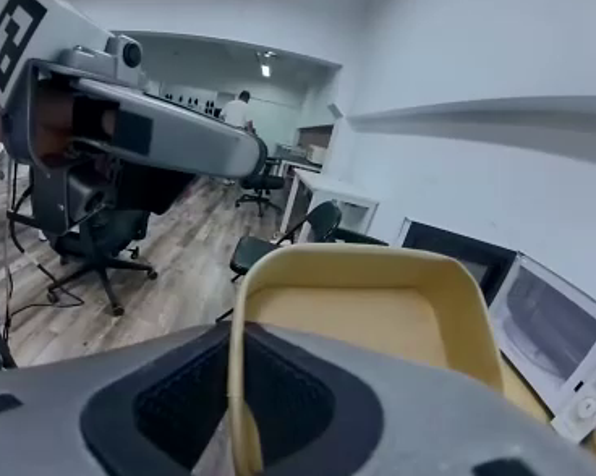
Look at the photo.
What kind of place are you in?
You are in an indoor workspace with white walls and a wood-look floor.
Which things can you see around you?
A yellowish container, a microwave, chairs, a white table, a robot arm and a person.
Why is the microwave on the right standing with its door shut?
It isn't shut; its door is open.
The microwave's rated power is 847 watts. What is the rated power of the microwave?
The microwave is rated at 847 watts.
distance the container at x=366, y=316 and the spot at x=324, y=182
I need it in centimeters. Roughly is fine. Say it as you would aloud.
Two hundred twenty-nine centimetres
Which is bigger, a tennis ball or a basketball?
A basketball.
